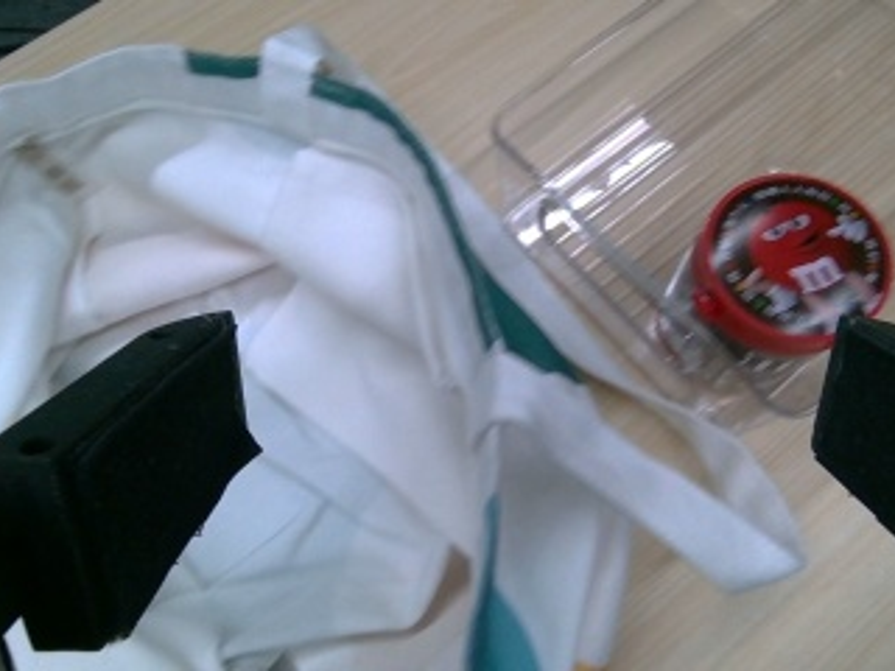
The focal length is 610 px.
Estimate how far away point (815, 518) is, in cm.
25.7
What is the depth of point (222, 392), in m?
0.085
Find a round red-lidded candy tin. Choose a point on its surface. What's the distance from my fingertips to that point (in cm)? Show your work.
Where the fingertips would meet: pixel (540, 346), depth ≈ 11.2 cm
Round red-lidded candy tin: pixel (792, 267), depth ≈ 20.4 cm
Forward = object depth − fingertip depth = 20.4 − 11.2 = 9.2 cm
Right of the fingertips ≈ 9.3 cm
Down from the fingertips ≈ -2.5 cm
Total distance = √(forward² + right² + down²) = √(9.2² + 9.3² + (-2.5)²) = 13.3 cm
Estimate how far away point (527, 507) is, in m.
0.184
